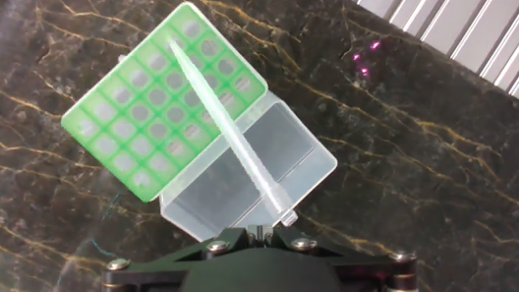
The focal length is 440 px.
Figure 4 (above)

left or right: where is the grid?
Left
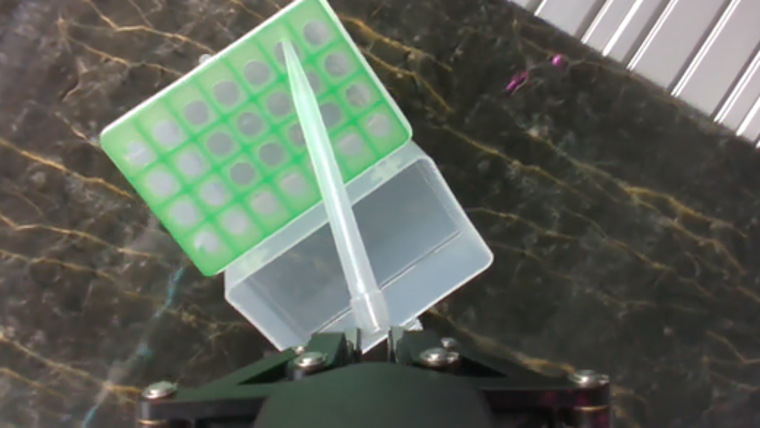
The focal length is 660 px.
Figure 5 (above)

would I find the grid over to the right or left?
Left
